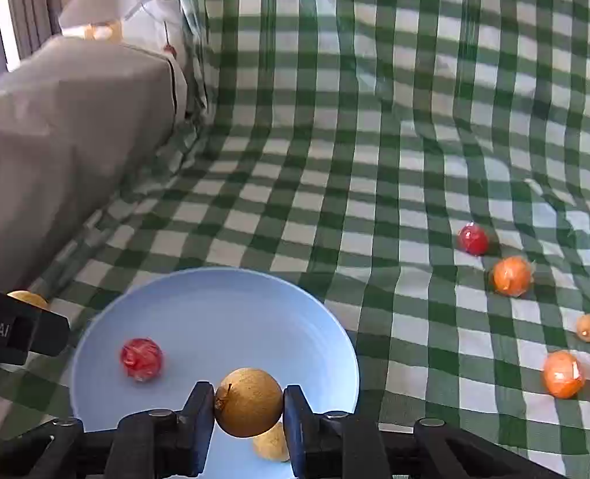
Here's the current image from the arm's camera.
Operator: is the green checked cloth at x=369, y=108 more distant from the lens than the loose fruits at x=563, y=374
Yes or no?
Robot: Yes
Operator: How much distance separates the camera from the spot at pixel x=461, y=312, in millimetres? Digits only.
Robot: 379
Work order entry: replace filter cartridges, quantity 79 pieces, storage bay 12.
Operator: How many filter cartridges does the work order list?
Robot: The work order lists 79 pieces.
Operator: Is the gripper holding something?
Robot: Yes, a small round item.
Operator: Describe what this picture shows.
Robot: A black gripper holds a small round orange-yellow item over a pale plate, with more small round red and orange items on the plate and on a green and white checked cloth.
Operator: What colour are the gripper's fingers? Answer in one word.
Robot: Black
